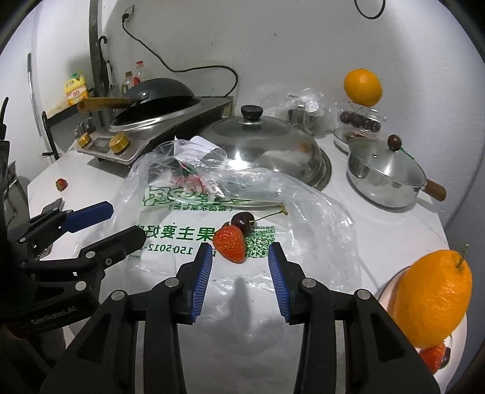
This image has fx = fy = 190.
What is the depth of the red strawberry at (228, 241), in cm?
20.1
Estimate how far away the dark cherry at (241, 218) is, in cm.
22.5
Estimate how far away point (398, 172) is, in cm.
20.7
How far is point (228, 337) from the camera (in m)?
0.13
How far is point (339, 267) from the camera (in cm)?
12.9
